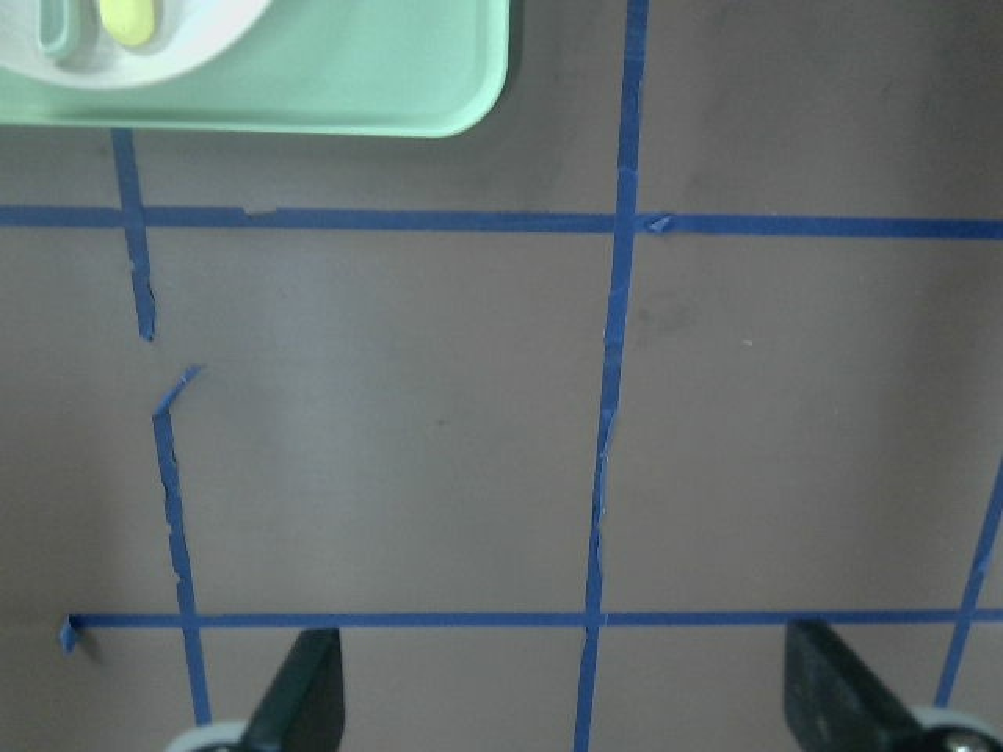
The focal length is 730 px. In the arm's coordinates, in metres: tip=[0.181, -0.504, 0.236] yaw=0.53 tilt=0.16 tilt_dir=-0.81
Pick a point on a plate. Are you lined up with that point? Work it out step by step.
Plate: pixel (196, 30)
Where the gripper would land: (513, 371)
Error right in the image ~ -0.137 m
Error up in the image ~ 0.166 m
Image right, in the arm's axes = (cos(yaw), sin(yaw)) = (cos(0.53), sin(0.53)) = (0.863, 0.506)
Image up, in the arm's axes = (-sin(yaw), cos(yaw)) = (-0.506, 0.863)
Move = error right * image right + error up * image up = -0.137 * (0.863, 0.506) + 0.166 * (-0.506, 0.863) = (-0.202, 0.074) m
New position = tip + move = (0.181, -0.504) + (-0.202, 0.074) = (-0.021, -0.430) m
Distance to move = sqrt((-0.202)**2 + 0.074**2) = 0.215 m
Lined up (within 0.02 m)? 0.215 >= 0.02, so no
